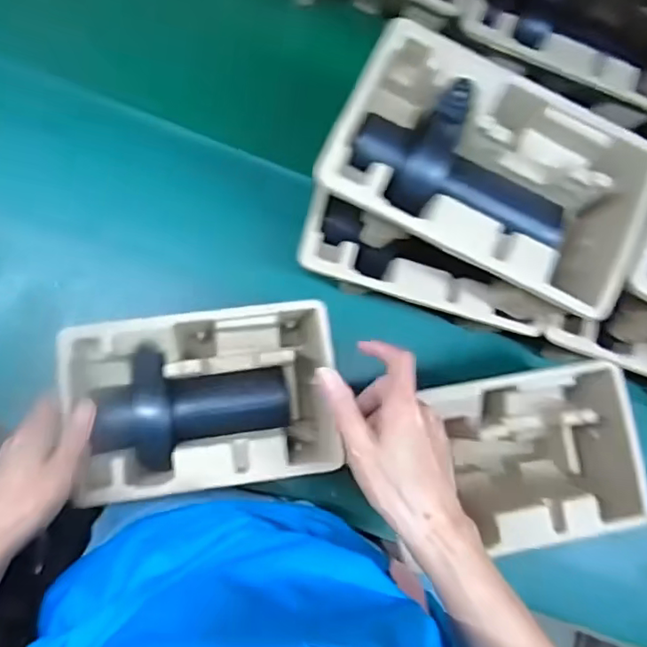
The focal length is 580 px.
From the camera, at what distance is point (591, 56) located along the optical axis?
0.571 meters

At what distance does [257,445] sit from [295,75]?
598 mm

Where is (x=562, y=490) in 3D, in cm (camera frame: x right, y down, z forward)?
(23.3, 16.2, 59.4)

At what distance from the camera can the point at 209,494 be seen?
496 millimetres

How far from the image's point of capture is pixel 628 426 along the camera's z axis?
0.537 meters

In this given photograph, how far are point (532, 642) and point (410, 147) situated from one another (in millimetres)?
329

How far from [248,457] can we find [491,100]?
1.113ft

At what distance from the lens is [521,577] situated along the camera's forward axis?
687mm

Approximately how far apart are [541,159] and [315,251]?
7.62 inches

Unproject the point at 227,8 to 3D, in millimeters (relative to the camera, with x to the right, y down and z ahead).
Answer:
(-134, -438, 780)

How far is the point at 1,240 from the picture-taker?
2.153ft

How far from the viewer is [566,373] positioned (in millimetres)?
522

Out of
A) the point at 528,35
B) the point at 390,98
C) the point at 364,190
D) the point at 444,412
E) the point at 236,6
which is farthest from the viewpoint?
the point at 236,6

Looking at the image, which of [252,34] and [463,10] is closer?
[463,10]

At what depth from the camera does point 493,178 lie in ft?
1.506

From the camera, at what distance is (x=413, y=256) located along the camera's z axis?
0.520 metres

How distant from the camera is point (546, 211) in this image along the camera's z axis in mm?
460

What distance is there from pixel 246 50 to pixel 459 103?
0.505 metres

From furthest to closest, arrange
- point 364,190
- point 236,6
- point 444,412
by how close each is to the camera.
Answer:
point 236,6, point 444,412, point 364,190

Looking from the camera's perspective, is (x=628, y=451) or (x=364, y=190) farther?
(x=628, y=451)

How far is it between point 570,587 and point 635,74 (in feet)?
1.787

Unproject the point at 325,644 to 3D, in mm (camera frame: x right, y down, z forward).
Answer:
(0, 130, 242)
